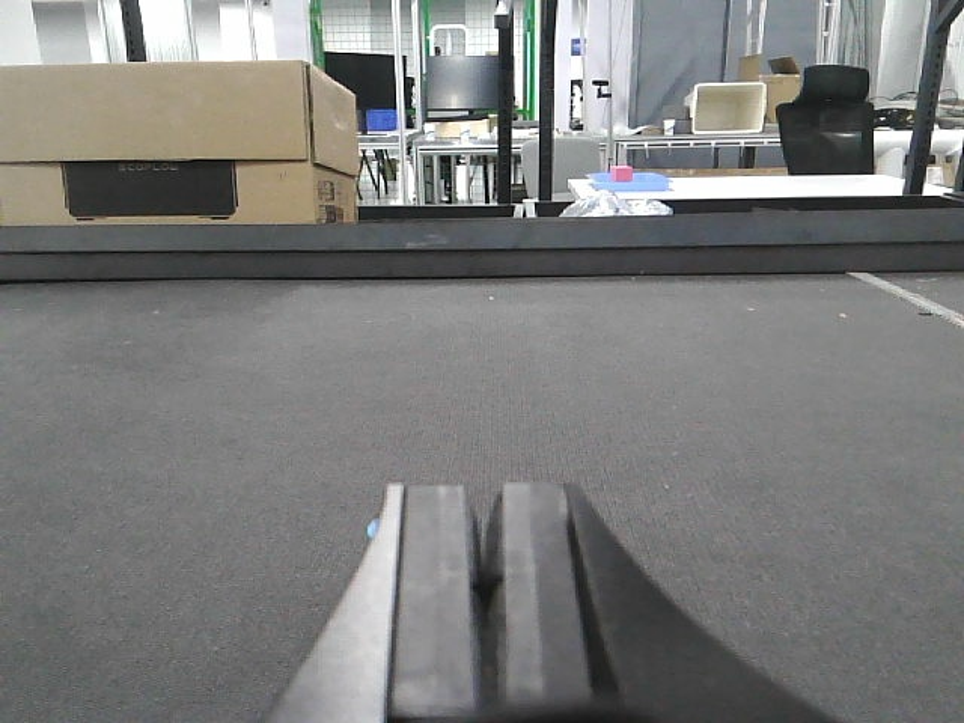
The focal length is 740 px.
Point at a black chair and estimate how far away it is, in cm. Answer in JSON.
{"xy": [829, 103], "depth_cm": 282.0}
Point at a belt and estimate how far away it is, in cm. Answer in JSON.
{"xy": [678, 392], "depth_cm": 61.3}
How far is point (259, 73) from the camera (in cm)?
100.4
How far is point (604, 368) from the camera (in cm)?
67.1
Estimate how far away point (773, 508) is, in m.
0.43
